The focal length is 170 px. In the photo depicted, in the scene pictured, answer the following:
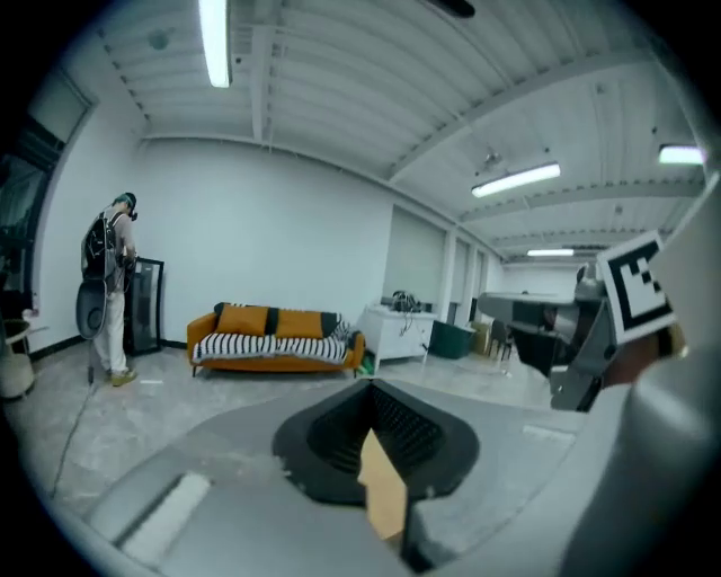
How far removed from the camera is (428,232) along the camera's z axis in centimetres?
299.8

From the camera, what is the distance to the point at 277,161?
167.0cm

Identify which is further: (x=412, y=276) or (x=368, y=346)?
(x=412, y=276)

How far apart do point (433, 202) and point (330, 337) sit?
8.964 feet

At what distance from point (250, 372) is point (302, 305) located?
37.24 inches

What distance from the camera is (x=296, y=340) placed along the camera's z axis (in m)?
1.602

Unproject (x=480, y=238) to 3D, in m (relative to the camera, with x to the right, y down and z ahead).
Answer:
(2.630, -1.293, 3.386)

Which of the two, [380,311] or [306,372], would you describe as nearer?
[306,372]

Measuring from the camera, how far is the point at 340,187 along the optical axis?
2080 millimetres

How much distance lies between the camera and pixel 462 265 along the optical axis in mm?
3604

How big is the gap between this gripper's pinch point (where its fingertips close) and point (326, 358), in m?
1.595

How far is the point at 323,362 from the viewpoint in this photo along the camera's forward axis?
5.071 ft

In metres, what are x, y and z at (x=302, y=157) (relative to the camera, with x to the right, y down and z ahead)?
(-0.834, -1.802, 1.797)

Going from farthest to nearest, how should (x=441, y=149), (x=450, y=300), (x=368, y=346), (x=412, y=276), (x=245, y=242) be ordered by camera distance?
1. (x=450, y=300)
2. (x=412, y=276)
3. (x=368, y=346)
4. (x=245, y=242)
5. (x=441, y=149)

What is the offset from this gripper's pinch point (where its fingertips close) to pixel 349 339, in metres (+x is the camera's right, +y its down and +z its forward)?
(-0.181, 0.429, 1.652)

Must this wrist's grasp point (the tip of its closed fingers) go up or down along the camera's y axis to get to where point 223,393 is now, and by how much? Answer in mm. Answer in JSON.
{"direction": "down", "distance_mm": 760}

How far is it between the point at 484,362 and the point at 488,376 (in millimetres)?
687

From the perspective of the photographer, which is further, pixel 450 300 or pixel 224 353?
pixel 450 300

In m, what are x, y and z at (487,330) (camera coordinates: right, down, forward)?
(2.528, 0.761, 3.081)

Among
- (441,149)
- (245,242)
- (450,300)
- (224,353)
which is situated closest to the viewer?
(224,353)

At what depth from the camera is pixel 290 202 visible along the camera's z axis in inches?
71.56

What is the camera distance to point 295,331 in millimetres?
1704

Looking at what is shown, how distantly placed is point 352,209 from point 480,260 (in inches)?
144.29

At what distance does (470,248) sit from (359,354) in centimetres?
363.6

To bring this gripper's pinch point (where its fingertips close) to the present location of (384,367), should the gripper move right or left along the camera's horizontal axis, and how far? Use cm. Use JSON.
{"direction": "right", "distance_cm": 23.4}

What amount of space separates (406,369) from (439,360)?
2.611 ft

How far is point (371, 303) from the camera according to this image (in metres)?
2.448
